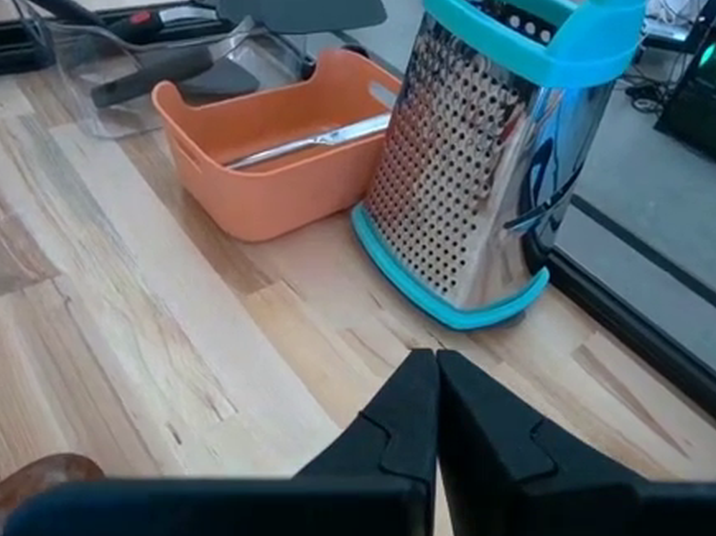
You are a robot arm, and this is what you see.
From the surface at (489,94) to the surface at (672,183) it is 2.349m.
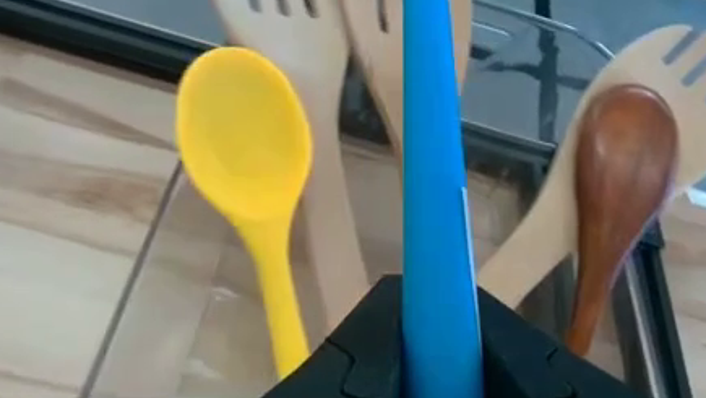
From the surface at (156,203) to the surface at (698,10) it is 2.996m.
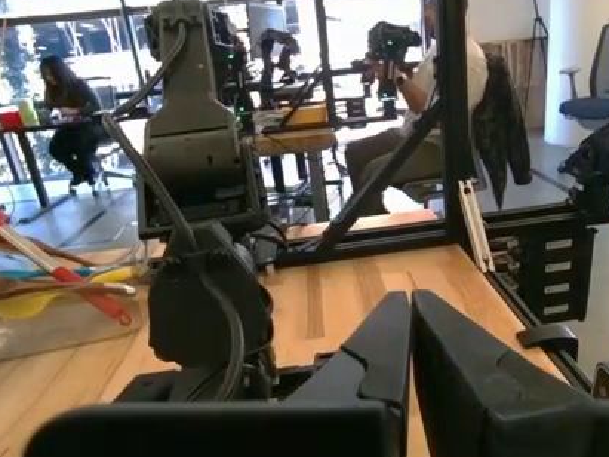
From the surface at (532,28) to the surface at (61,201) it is 4.530m.
